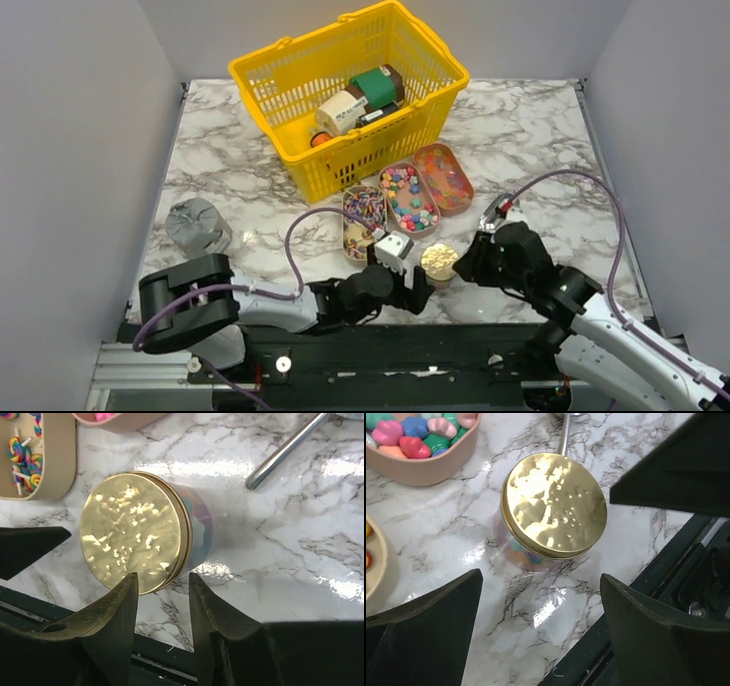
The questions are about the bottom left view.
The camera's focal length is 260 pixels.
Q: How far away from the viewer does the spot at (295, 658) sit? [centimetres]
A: 3.2 cm
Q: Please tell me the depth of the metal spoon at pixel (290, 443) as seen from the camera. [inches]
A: 6.4 in
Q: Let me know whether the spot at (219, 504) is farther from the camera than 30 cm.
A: No
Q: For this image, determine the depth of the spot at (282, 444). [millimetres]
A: 185 mm
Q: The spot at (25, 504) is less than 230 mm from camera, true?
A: No
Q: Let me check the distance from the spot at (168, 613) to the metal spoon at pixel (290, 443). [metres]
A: 0.172 m
